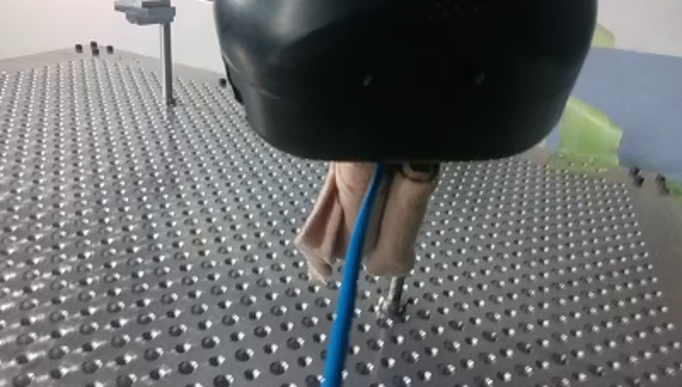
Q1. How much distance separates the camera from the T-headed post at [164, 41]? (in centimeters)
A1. ~58.0 centimeters

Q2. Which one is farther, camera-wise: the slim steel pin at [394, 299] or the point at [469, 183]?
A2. the point at [469, 183]

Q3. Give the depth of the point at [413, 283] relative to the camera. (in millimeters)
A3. ~342 millimeters

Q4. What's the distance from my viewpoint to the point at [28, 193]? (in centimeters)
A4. ~38.7 centimeters

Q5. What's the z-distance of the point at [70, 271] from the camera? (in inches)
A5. ~12.3 inches

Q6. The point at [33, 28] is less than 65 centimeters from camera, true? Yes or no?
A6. no

